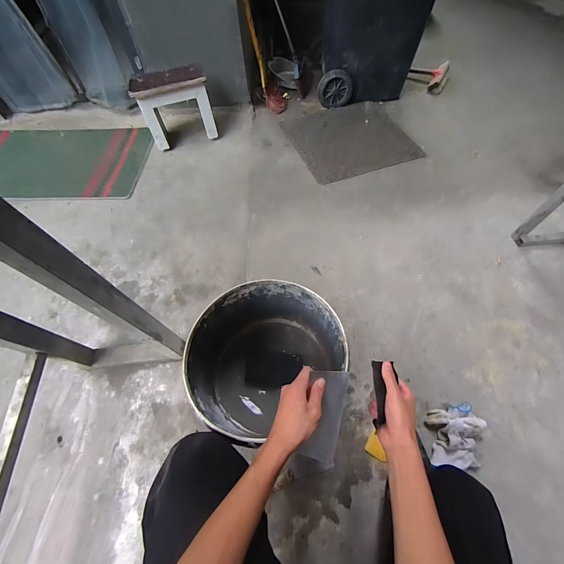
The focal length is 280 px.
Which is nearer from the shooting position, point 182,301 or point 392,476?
point 392,476

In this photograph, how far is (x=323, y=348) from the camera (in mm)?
718

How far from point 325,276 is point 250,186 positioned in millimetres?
542

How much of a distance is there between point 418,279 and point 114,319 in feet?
3.06

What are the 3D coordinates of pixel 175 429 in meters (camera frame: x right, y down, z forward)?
(-0.298, 0.414, 0.795)

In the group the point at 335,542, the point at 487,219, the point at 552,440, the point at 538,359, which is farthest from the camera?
the point at 487,219

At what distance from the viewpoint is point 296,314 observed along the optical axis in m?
0.71

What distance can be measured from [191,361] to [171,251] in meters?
0.66

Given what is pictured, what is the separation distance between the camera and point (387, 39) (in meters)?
1.30

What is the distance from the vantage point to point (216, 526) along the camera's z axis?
34.7 centimetres

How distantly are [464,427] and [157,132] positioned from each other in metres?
1.54

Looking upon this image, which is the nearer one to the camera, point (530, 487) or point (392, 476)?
point (392, 476)

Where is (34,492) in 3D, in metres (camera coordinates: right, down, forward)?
(-0.645, 0.549, 0.739)

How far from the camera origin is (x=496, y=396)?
0.80 metres

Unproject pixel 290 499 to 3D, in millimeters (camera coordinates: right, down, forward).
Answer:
(21, 541, 704)

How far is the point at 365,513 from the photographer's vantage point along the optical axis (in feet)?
2.24

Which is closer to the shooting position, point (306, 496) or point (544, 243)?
point (306, 496)

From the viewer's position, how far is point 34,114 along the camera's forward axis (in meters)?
1.48

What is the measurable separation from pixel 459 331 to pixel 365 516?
58.4 cm

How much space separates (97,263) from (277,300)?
0.78 m

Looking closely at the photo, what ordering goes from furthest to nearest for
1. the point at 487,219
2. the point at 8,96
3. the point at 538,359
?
the point at 8,96, the point at 487,219, the point at 538,359

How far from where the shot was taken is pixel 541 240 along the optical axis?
102.2 centimetres

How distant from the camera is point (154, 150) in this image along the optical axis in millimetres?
1328
